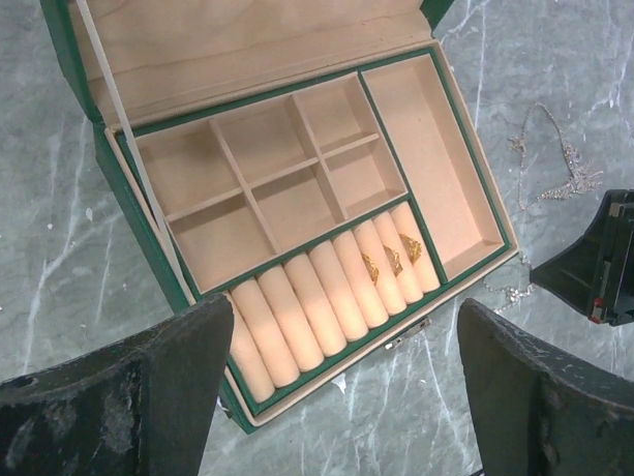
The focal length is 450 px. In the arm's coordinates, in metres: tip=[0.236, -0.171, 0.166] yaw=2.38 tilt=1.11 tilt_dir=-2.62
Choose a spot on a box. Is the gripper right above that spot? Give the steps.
Box: pixel (300, 180)
Where the gripper would land: (252, 307)
Gap right in the picture ≈ 0.028 m
Gap up in the picture ≈ 0.078 m
Picture right, in the arm's axes = (cos(yaw), sin(yaw)) = (cos(2.38), sin(2.38)) = (-0.724, 0.690)
Picture up, in the arm's axes = (-sin(yaw), cos(yaw)) = (-0.690, -0.724)
Move = gap right × picture right + gap up × picture up = 0.028 × (-0.724, 0.690) + 0.078 × (-0.690, -0.724) = (-0.074, -0.037) m
Goal = tip + move = (0.236, -0.171) + (-0.074, -0.037) = (0.162, -0.208) m
Length of the move = √((-0.074)² + (-0.037)²) = 0.083 m
Lined up (within 0.02 m)? 0.083 ≥ 0.02, so no
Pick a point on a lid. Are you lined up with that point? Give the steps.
Lid: pixel (197, 52)
Where the gripper would land: (252, 307)
Gap right in the picture ≈ -0.040 m
Gap up in the picture ≈ 0.126 m
Picture right, in the arm's axes = (cos(yaw), sin(yaw)) = (cos(2.38), sin(2.38)) = (-0.724, 0.690)
Picture up, in the arm's axes = (-sin(yaw), cos(yaw)) = (-0.690, -0.724)
Move = gap right × picture right + gap up × picture up = -0.040 × (-0.724, 0.690) + 0.126 × (-0.690, -0.724) = (-0.058, -0.119) m
Goal = tip + move = (0.236, -0.171) + (-0.058, -0.119) = (0.178, -0.290) m
Length of the move = √((-0.058)² + (-0.119)²) = 0.132 m
Lined up (within 0.02 m)? 0.132 ≥ 0.02, so no
